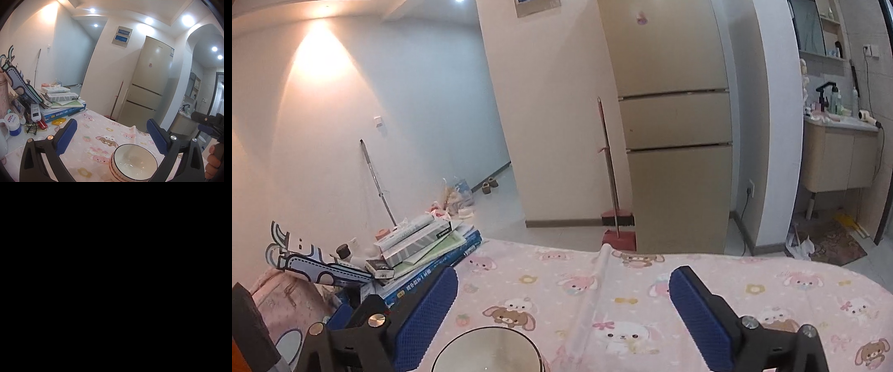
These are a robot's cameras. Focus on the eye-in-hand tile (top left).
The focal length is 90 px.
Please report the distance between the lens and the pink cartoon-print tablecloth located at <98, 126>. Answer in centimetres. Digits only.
38.6
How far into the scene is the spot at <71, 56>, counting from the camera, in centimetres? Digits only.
257.7
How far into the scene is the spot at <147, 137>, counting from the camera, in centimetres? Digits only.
40.4
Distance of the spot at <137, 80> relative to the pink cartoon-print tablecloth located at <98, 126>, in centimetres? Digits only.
94.6
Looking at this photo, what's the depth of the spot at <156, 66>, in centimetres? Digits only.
108.1
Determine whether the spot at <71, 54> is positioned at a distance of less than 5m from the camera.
Yes
